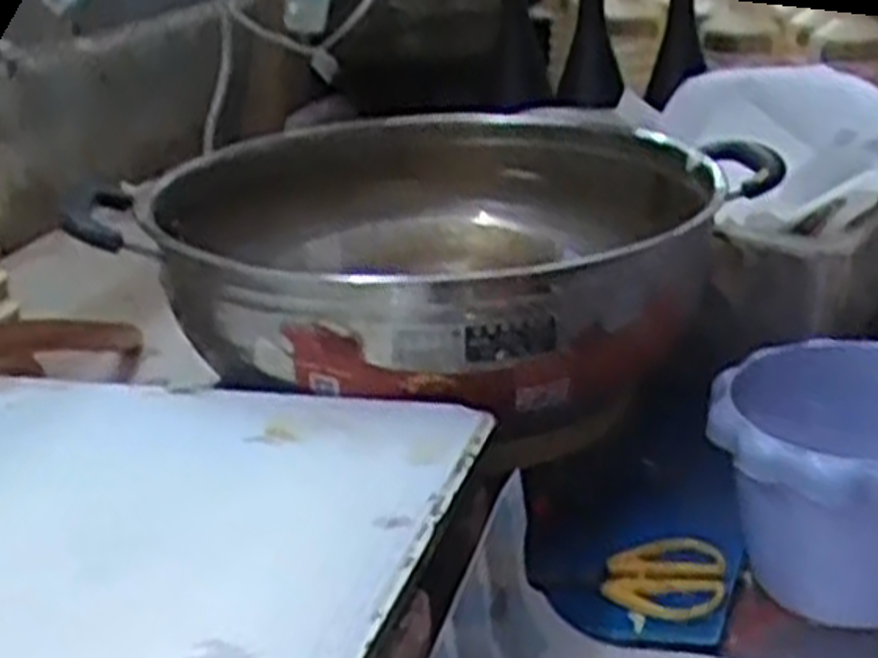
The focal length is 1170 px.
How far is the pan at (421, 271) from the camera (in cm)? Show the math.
Edge pixels: (60, 221), (710, 266)
Physical span ≈ 40.0 cm
Span in pixels = √((710 - 60)² + (266 - 221)²) = 652 px
Distance = focal length × physical span / span in pixels = 1170 × 40.0 / 652 = 71.8 cm
